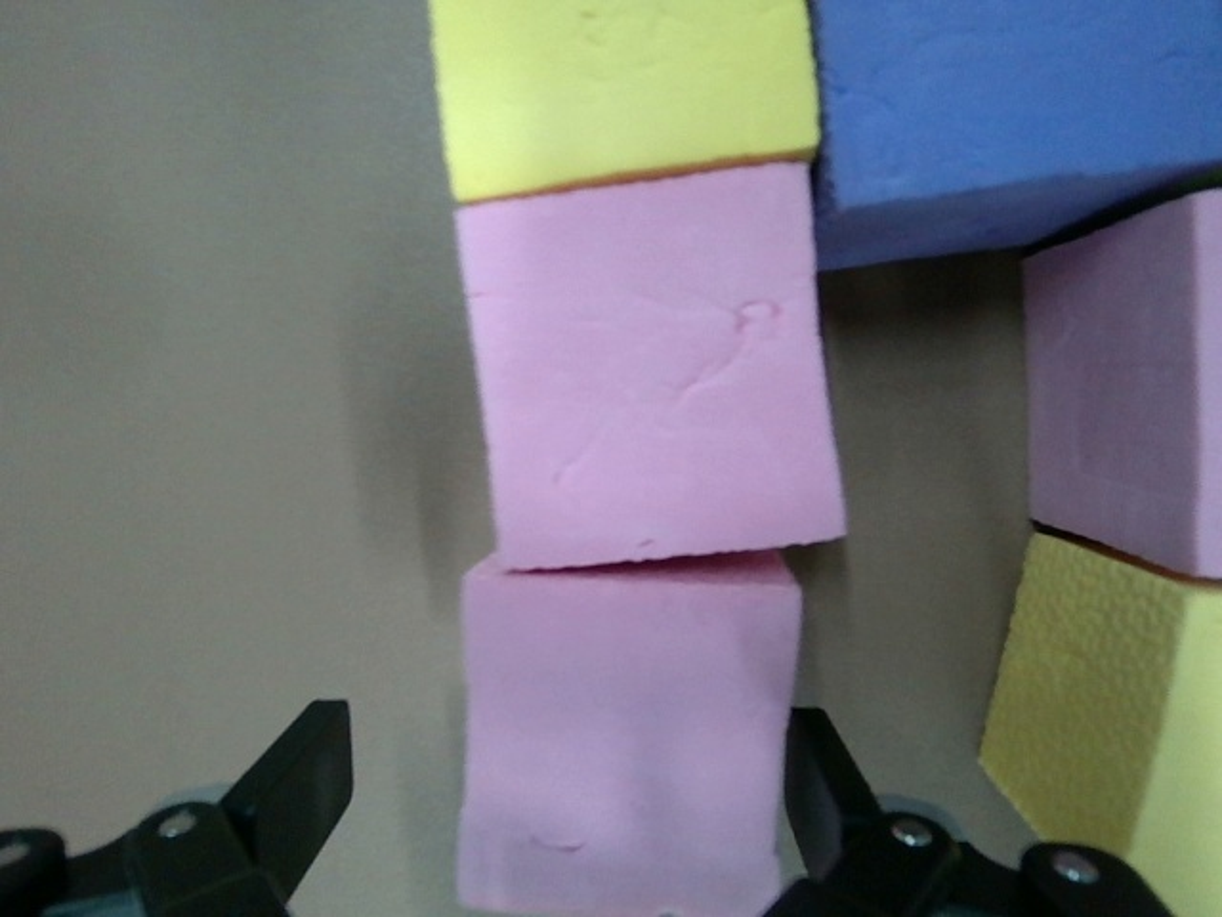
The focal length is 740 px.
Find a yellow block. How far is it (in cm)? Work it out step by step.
Location: (619, 86)
Edges: (439, 103), (813, 63)
Size in the image = sqrt((813 - 439)^2 + (103 - 63)^2) = 376 px
Real size ≈ 6.0 cm
Distance = focal length * real size / size in the image = 740 * 6.0 / 376 = 11.8 cm
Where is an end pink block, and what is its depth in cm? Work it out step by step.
Location: (627, 726)
Edges: (466, 731), (783, 736)
Size in the image = sqrt((783 - 466)^2 + (736 - 731)^2) = 317 px
Real size ≈ 5.5 cm
Distance = focal length * real size / size in the image = 740 * 5.5 / 317 = 12.8 cm
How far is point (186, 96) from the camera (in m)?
0.187
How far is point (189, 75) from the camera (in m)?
0.187
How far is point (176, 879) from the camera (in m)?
0.090
